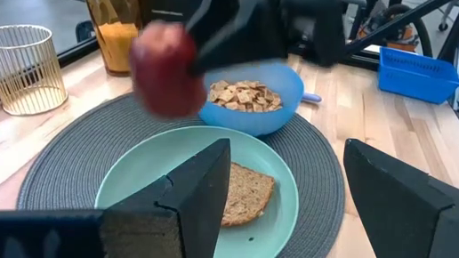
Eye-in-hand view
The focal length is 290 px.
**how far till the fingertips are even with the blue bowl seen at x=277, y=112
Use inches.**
I'd say 9.8 inches.

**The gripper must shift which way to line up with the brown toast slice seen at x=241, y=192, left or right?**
Should be left.

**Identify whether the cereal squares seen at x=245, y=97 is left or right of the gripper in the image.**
It's left for the cereal squares seen at x=245, y=97.

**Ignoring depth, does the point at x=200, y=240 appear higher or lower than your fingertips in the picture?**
The point at x=200, y=240 is lower in the picture.

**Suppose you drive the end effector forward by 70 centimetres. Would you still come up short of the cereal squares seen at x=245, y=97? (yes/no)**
No

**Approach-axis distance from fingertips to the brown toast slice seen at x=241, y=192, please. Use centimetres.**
Around 15.9 centimetres to go.

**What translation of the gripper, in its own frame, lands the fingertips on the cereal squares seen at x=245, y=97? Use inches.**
Move the gripper 1.5 inches left, 3.6 inches down and 12.8 inches forward.

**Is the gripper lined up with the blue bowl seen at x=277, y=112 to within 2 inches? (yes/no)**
No

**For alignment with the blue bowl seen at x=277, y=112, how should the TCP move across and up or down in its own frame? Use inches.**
The alignment correction needed for the blue bowl seen at x=277, y=112 in the gripper's frame is 0.4 inches right and 3.4 inches down.

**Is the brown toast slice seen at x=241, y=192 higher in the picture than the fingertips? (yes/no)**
No.

